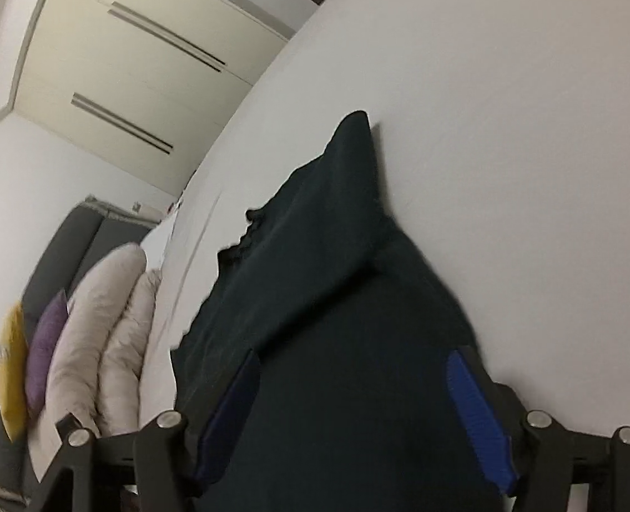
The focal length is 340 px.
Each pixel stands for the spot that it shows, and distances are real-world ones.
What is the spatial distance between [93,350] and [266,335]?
89.1 centimetres

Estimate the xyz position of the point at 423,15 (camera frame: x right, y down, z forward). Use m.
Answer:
(0.127, -0.304, 0.335)

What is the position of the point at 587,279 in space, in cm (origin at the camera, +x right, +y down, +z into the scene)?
(11.0, 0.9, 10.6)

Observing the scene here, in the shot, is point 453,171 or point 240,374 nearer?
point 240,374

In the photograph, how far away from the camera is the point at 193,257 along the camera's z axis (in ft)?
2.720

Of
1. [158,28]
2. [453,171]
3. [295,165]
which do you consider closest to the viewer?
[453,171]

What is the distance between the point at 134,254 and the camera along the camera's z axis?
1214mm

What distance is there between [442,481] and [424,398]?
4.4 centimetres

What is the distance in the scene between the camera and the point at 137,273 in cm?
118.8

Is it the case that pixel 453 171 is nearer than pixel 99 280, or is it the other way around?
pixel 453 171

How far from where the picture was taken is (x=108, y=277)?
1061 millimetres

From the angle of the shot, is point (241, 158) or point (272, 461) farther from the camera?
point (241, 158)

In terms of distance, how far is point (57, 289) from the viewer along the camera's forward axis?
151.1cm

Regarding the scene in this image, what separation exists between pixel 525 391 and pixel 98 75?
9.325 ft

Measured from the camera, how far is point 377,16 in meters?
0.479

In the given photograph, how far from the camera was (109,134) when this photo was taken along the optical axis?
224.6 cm

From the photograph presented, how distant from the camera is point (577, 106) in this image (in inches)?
5.16

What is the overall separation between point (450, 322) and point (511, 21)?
24.9 centimetres

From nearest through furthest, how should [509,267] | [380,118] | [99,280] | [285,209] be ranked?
[509,267]
[380,118]
[285,209]
[99,280]

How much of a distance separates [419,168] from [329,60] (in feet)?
1.537

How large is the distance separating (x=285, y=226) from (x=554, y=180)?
25.5 centimetres

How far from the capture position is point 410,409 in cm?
15.5

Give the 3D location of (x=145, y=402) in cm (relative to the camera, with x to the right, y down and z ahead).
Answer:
(-46.3, 38.5, 77.7)
